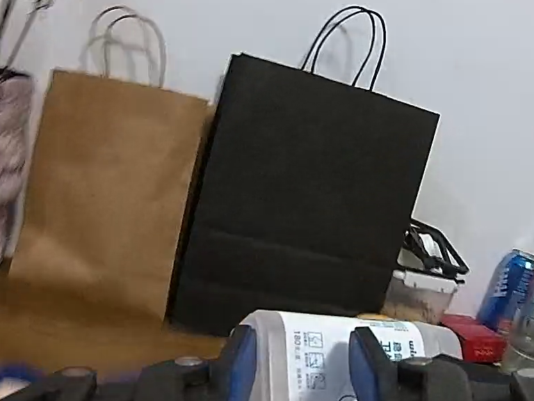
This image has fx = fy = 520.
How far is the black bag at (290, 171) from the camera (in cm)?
61.5
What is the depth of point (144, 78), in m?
0.620
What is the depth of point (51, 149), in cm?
57.5
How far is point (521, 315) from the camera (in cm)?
75.5
